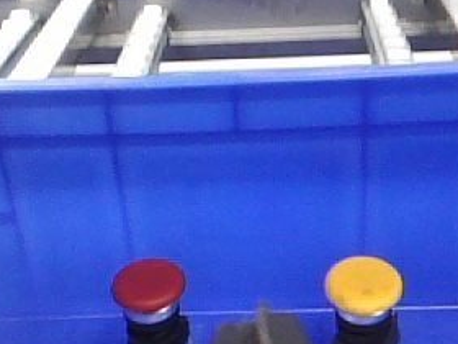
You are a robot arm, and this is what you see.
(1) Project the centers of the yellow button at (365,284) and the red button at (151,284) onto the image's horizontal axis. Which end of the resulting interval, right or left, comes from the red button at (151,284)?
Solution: left
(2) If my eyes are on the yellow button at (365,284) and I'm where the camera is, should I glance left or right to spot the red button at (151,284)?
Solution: left
